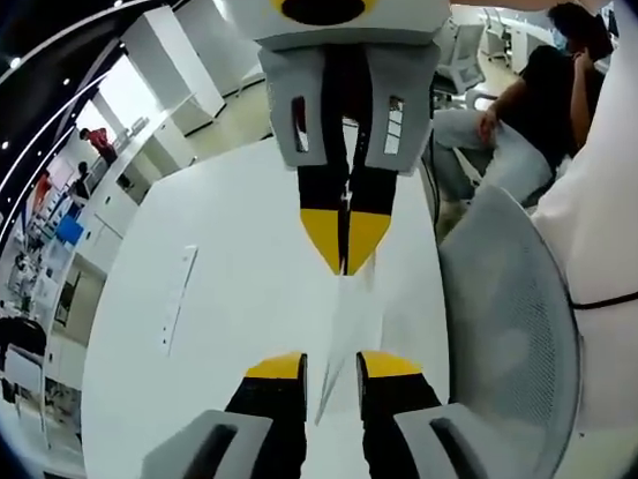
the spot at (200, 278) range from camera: 21.5 inches
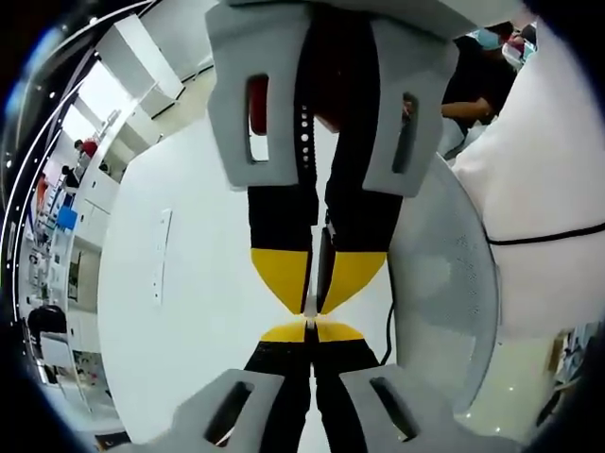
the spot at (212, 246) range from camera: 17.4 inches
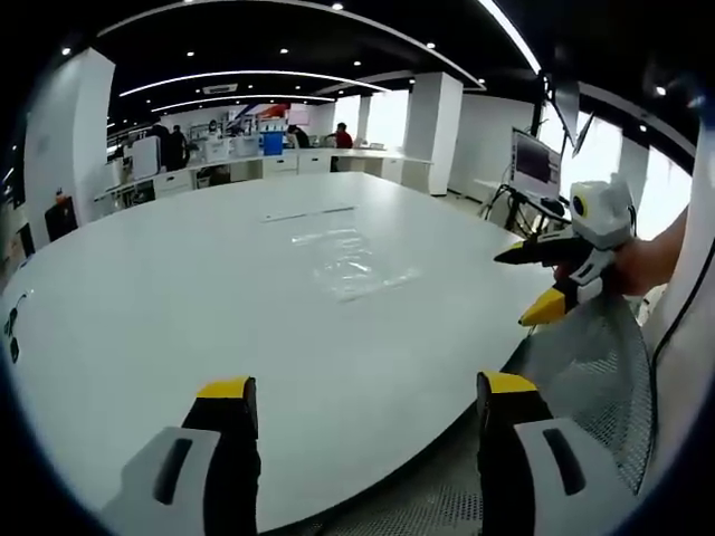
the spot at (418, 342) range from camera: 11.1 inches
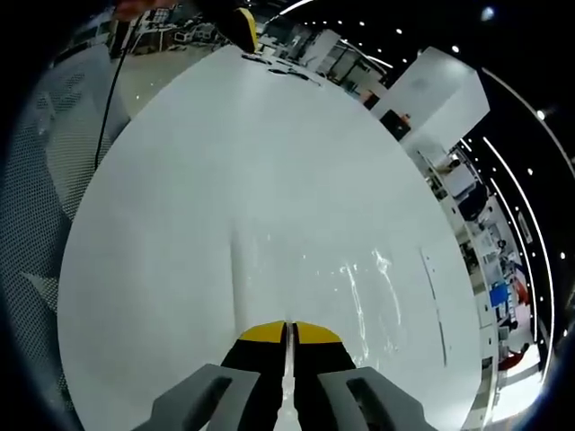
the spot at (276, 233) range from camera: 7.9 inches
